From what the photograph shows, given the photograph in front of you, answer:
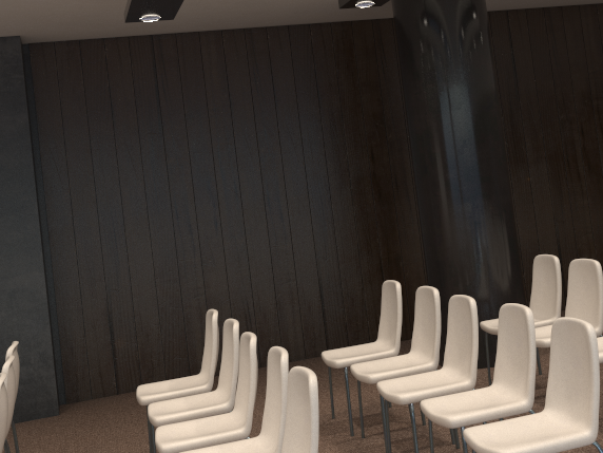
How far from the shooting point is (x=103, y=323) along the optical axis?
332 inches

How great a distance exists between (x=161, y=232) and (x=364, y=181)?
1978 millimetres

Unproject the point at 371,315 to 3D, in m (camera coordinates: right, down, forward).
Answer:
(0.68, 0.84, 9.01)

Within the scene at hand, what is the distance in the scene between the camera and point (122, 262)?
27.7 ft

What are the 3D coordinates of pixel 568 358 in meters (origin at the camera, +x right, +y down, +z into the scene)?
(1.19, 0.59, 4.14)

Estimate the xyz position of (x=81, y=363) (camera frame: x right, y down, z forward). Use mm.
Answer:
(-1898, 1171, 8389)

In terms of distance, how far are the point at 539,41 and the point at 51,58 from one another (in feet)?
15.9

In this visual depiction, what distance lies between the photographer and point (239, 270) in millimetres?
8700

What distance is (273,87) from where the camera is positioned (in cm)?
874

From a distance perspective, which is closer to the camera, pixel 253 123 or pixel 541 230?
pixel 253 123

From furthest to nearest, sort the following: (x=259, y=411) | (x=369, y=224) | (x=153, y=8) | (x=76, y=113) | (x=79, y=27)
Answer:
1. (x=369, y=224)
2. (x=76, y=113)
3. (x=79, y=27)
4. (x=259, y=411)
5. (x=153, y=8)

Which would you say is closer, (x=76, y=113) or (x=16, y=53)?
(x=16, y=53)

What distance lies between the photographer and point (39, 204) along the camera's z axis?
326 inches

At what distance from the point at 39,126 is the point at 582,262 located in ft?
15.8

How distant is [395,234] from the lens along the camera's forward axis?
29.7 ft

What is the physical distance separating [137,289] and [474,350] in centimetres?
421

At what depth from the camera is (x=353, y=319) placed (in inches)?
353

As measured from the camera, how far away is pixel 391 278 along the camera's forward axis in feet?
29.7

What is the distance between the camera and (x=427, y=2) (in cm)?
731

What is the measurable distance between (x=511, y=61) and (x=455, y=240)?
9.16 feet

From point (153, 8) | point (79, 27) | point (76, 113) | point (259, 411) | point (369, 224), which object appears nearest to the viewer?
point (153, 8)

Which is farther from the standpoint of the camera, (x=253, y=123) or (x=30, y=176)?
(x=253, y=123)

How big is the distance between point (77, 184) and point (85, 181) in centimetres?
8
